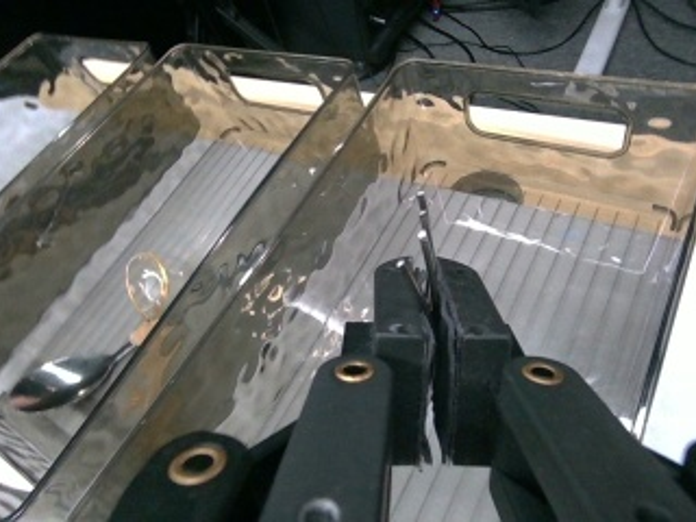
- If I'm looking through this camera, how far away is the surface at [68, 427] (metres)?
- Roughly 0.278 metres
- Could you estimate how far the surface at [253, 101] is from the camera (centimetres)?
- Roughly 34.5 centimetres
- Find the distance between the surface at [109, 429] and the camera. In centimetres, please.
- Roughly 19.3 centimetres
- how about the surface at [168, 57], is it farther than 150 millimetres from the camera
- Yes
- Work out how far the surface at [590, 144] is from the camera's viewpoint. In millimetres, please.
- Roughly 240 millimetres
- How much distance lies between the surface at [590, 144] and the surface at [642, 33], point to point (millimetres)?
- Roughly 1363 millimetres
